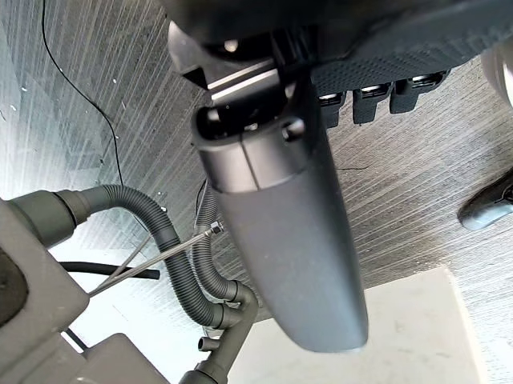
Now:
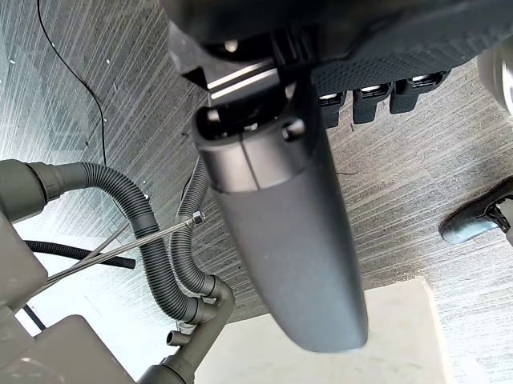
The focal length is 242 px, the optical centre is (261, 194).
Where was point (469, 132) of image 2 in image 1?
[480, 117]
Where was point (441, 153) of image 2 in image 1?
[453, 140]
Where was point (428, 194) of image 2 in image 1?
[443, 182]
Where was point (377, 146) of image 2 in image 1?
[386, 139]
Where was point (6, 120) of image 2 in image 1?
[24, 145]
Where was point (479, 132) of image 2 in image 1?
[491, 116]
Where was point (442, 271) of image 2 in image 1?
[464, 258]
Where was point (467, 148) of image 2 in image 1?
[480, 133]
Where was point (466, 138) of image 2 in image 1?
[478, 123]
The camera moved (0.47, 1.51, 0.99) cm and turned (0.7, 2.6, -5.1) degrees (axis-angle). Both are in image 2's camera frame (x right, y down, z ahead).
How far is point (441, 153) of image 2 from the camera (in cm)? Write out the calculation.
In image 1: (453, 140)
Lens distortion: small
Without the rotation = (453, 140) rotated by (-0.7, -2.6, 5.1) degrees = (439, 161)
Parallax in y = 161 − 153 = 8 px, too small to triangulate
Depth by eye ≈ 50.8 cm
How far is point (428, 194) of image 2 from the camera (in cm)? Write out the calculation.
In image 1: (443, 182)
Lens distortion: small
Without the rotation = (443, 182) rotated by (-0.7, -2.6, 5.1) degrees = (427, 201)
Parallax in y = 201 − 194 = 7 px, too small to triangulate
Depth by eye ≈ 54.9 cm
